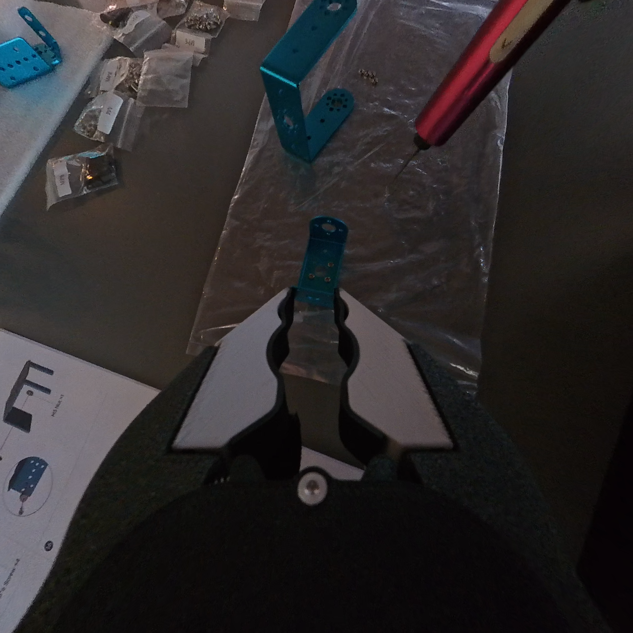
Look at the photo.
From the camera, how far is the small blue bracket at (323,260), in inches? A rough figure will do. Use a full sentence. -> The estimated depth of the small blue bracket at (323,260) from the camera is 6 inches.
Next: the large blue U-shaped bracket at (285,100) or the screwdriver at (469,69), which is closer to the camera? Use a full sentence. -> Of the large blue U-shaped bracket at (285,100) and the screwdriver at (469,69), the shallower in depth is the screwdriver.
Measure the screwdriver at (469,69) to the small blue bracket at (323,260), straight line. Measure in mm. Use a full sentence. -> The 3D distance between the screwdriver at (469,69) and the small blue bracket at (323,260) comes to 105 millimetres.
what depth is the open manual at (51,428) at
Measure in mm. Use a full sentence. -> In this image, the depth of the open manual at (51,428) is roughly 170 millimetres.
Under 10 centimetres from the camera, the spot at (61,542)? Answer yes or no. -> no
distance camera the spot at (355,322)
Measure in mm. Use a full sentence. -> The spot at (355,322) is at a depth of 106 millimetres.
